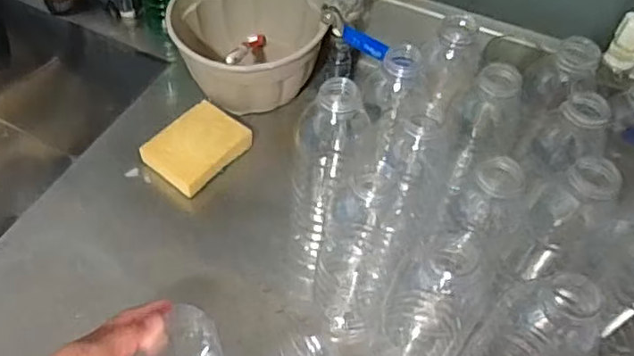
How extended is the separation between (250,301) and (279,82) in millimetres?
245

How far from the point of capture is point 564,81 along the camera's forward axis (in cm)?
50.9

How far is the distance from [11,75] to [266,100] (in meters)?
0.695

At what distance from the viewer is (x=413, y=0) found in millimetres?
695

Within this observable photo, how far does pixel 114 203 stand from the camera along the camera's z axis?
0.621 m

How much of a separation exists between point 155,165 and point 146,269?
0.374 feet

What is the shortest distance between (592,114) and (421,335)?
22.2cm

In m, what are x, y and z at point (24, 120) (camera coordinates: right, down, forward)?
(-0.577, -0.112, 1.139)

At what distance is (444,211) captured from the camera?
53.0 centimetres

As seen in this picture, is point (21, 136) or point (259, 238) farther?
point (21, 136)

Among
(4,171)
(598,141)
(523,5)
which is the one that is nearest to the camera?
(598,141)

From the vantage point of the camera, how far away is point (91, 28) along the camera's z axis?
790 millimetres

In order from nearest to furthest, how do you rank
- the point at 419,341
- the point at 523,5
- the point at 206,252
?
the point at 419,341 < the point at 206,252 < the point at 523,5

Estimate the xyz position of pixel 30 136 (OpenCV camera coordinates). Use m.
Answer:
(-0.566, -0.083, 1.146)

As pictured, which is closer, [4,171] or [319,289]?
[319,289]

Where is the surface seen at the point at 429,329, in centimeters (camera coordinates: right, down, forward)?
(9.3, 12.8, 53.6)

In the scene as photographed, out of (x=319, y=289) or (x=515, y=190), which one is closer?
(x=515, y=190)

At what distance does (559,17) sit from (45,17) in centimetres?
66.2

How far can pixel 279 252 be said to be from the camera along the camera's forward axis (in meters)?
0.602

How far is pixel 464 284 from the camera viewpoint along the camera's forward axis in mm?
529

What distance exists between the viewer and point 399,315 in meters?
0.543

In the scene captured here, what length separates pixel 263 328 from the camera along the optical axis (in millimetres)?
551

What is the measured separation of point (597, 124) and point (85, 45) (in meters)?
0.656
